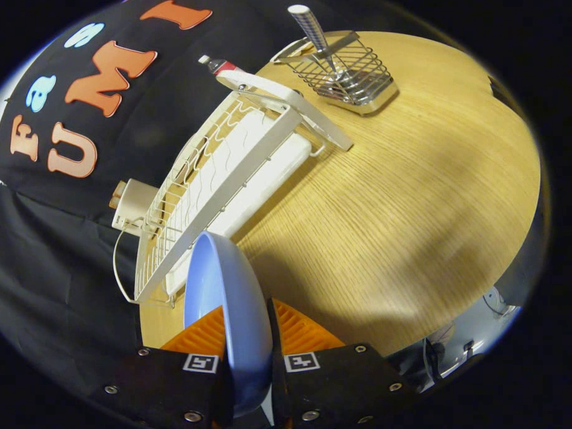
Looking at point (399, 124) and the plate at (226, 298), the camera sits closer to the plate at (226, 298).
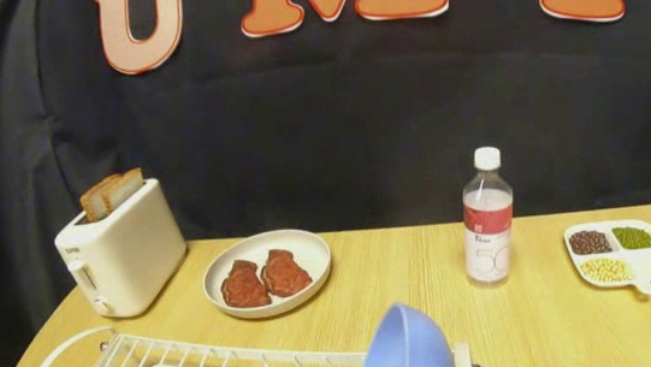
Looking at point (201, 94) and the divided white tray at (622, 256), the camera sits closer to the divided white tray at (622, 256).
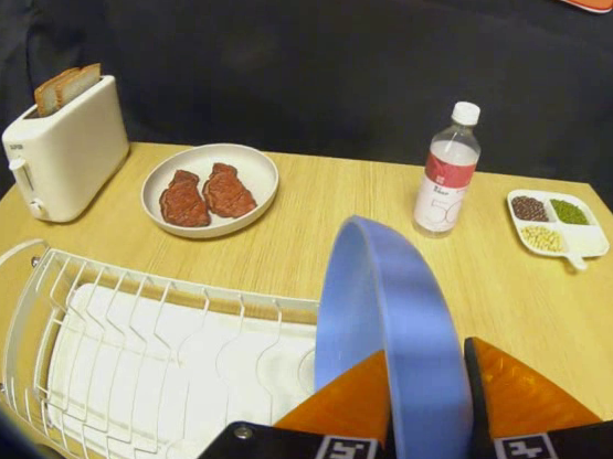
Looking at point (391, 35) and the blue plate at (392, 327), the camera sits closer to the blue plate at (392, 327).
